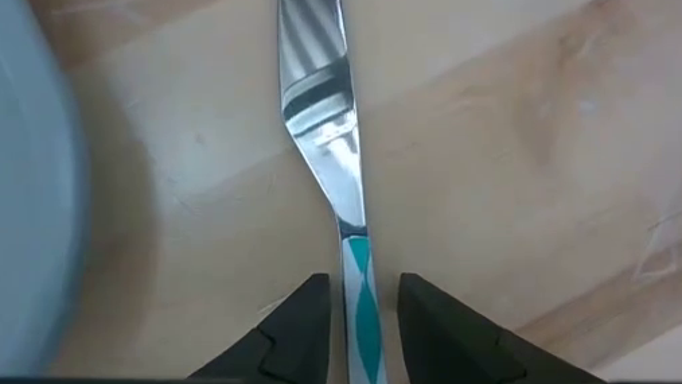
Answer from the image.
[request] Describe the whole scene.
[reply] A shiny table knife lies on a light brown, wood-like surface with its handle between two black gripper fingers at the bottom. The handle is pale with a teal pattern. Part of a rounded blue-grey object, like a plate or bowl, shows at the left edge.
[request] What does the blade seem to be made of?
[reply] Shiny metal
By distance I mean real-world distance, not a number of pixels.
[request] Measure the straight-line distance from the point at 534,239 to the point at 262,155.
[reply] Approximately 2.9 inches
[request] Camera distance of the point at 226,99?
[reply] Approximately 4.4 inches
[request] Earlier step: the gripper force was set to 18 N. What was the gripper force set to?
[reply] 18 N
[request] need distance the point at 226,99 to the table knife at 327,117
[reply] Approximately 1.0 inches
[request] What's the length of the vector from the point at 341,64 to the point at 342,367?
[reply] Approximately 3.0 inches
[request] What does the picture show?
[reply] A table knife with a teal-patterned handle lies on a light brown surface, its handle between two dark gripper fingers.
